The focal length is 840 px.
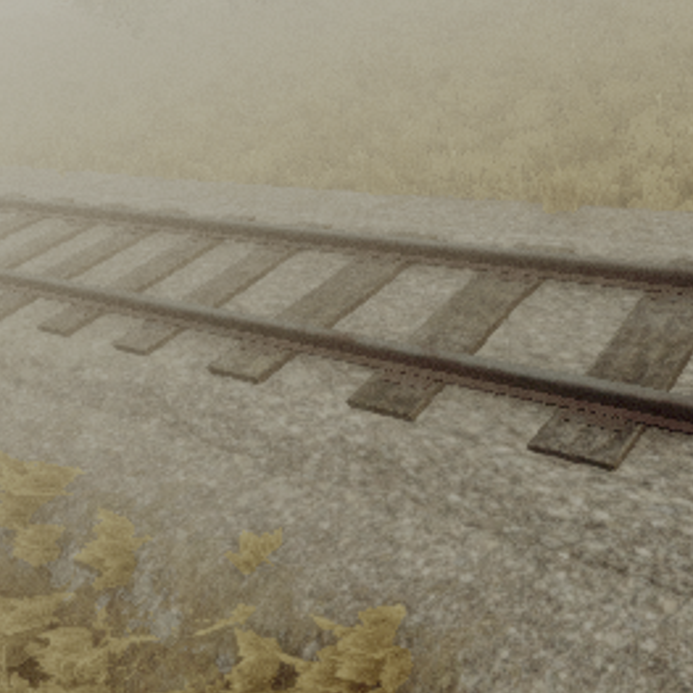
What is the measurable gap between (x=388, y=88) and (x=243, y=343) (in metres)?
8.93

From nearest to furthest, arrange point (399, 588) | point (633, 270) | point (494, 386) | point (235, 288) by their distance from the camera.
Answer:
point (399, 588)
point (494, 386)
point (633, 270)
point (235, 288)

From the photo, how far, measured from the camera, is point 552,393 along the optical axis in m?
5.19

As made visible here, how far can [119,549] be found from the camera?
5.31 m

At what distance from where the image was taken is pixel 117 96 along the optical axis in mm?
18644

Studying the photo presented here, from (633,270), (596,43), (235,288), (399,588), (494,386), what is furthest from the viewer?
(596,43)

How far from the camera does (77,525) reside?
576cm

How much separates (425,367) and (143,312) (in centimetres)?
301

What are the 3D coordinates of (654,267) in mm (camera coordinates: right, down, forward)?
(2276, -575, 6002)

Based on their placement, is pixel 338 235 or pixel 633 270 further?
pixel 338 235

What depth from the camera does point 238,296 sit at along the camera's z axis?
7.72m

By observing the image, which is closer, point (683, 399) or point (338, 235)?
point (683, 399)

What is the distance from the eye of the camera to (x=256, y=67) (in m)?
17.1

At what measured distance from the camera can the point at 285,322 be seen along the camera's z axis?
21.5ft

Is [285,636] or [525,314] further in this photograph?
[525,314]

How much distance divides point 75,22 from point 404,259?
2792cm

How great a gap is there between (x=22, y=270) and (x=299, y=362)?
4499 millimetres

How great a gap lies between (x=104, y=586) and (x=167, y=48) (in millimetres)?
20094

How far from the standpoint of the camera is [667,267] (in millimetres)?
5959

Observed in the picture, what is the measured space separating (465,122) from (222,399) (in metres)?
7.16

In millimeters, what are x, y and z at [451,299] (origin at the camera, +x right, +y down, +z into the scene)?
(865, -370, 6663)

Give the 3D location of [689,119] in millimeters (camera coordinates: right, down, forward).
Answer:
(4493, -2942, 10689)

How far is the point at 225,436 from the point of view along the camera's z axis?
601 centimetres
